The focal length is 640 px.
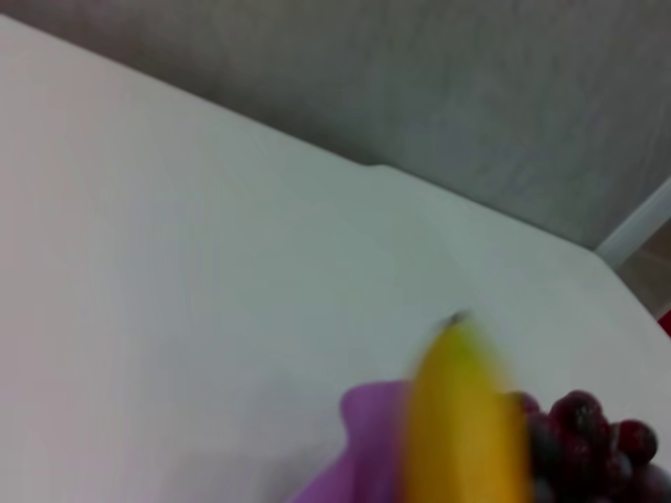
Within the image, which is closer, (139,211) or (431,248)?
(139,211)

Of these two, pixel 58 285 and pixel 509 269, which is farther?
pixel 509 269

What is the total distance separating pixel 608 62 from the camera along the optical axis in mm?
647

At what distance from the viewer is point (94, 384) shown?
0.805 ft

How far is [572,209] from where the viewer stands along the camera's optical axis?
0.786 metres

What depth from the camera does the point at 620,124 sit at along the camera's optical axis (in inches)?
28.01

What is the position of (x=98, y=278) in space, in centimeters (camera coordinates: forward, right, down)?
(28.8, -10.3, 1.1)

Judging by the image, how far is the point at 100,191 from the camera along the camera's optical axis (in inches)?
13.10

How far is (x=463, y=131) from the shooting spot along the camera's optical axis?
0.654 metres

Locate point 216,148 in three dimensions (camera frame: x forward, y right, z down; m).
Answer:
(0.442, -0.077, -0.073)

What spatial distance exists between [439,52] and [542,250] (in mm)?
271

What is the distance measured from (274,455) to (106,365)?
0.259ft

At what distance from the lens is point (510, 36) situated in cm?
59.1

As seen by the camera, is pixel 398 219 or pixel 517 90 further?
pixel 517 90

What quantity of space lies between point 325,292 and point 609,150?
0.493m

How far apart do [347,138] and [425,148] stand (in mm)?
88

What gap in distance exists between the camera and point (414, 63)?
1.910 feet

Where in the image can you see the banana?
(461, 419)
